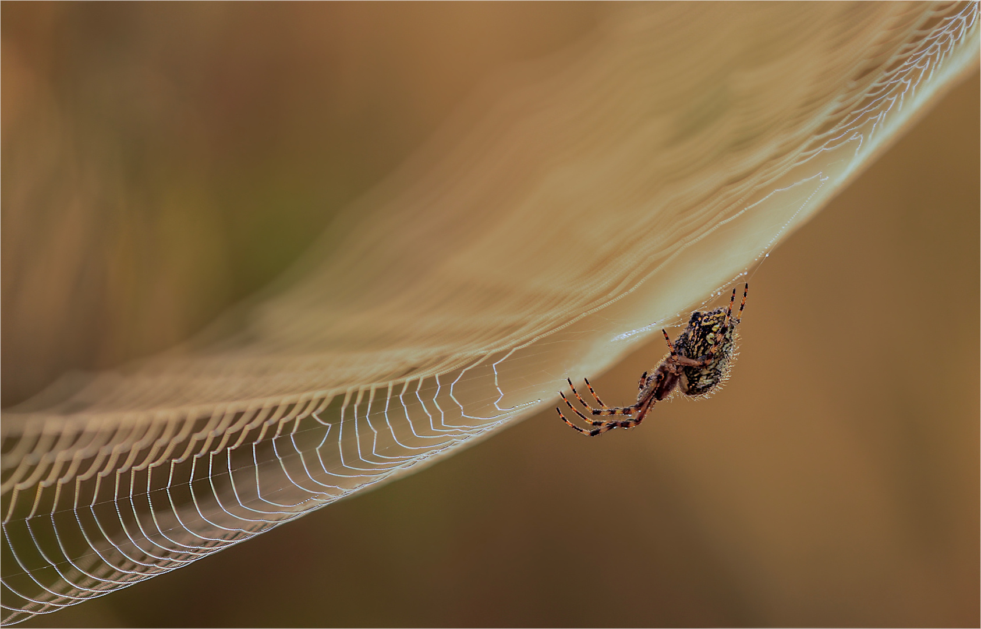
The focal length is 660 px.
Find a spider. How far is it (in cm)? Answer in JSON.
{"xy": [675, 370], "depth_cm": 5.9}
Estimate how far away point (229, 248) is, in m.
0.076
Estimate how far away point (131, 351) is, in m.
0.078
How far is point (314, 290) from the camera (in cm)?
7.1
